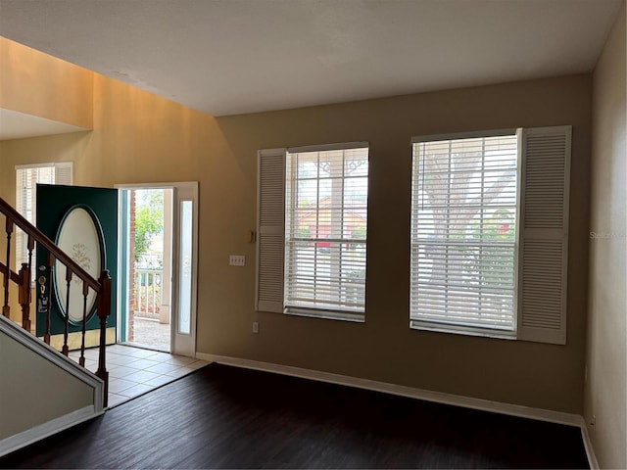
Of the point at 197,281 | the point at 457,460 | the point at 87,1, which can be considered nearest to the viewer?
the point at 87,1

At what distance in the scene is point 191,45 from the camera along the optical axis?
294cm

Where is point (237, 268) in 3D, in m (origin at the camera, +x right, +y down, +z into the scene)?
(-0.83, 0.37, 4.78)

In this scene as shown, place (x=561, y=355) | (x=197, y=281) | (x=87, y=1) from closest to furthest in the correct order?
(x=87, y=1) → (x=561, y=355) → (x=197, y=281)

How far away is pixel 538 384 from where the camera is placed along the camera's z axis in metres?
3.50

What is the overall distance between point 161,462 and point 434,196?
2.89 meters

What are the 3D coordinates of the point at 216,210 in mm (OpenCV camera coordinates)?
(-1089, -279, 4891)

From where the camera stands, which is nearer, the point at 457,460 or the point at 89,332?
the point at 457,460

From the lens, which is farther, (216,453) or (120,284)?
(120,284)

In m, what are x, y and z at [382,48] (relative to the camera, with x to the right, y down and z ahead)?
(0.47, -1.26, 2.95)

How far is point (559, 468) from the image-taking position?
278cm

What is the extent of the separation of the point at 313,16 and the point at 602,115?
196 centimetres

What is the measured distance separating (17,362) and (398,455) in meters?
2.56

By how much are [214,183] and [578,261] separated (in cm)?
358

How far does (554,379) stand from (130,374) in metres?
3.87

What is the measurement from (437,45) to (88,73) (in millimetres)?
4643

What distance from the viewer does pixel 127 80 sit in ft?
12.1

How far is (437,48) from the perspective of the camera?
2.94m

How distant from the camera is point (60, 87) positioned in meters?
5.25

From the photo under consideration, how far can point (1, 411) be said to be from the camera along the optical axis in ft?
9.04

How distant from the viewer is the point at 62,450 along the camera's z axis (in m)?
2.84

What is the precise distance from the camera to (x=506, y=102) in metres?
3.59

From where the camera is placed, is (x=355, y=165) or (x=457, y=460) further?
(x=355, y=165)
